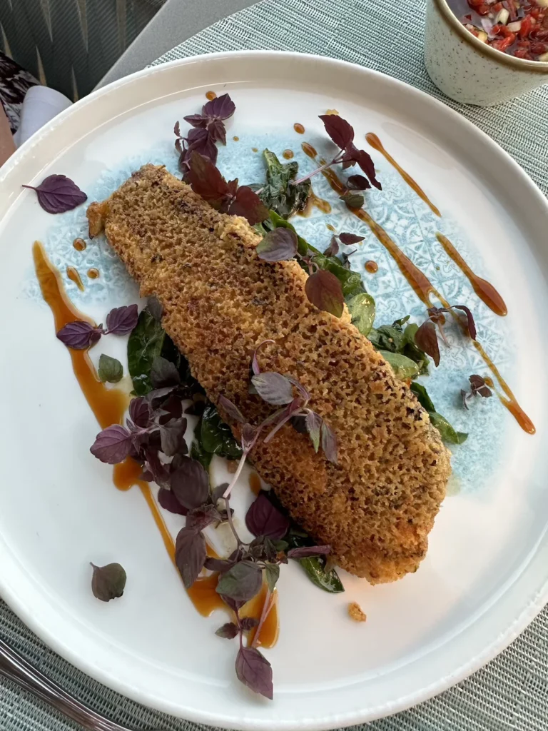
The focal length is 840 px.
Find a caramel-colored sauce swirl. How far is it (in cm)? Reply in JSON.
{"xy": [401, 171], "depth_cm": 38.7}
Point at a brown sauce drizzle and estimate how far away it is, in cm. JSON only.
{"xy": [114, 414], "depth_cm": 34.2}
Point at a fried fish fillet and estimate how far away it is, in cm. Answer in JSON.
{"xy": [304, 349], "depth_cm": 32.5}
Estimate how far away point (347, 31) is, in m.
0.411
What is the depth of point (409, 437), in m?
0.320
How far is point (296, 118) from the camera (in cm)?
38.9
